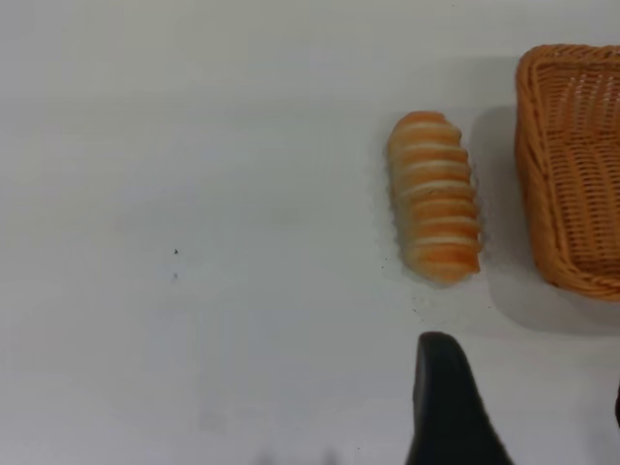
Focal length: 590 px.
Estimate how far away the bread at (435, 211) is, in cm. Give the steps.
Real span ≈ 14.8 cm
Opposite edges: (419, 111), (448, 283)
Span in pixels = √((448 - 419)² + (283 - 111)²) = 174 px
Depth = focal length · real span / span in pixels = 590 · 14.8 / 174 = 50.2 cm
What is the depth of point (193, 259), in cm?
47.3
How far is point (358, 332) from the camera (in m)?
0.459
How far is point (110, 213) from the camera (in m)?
0.483
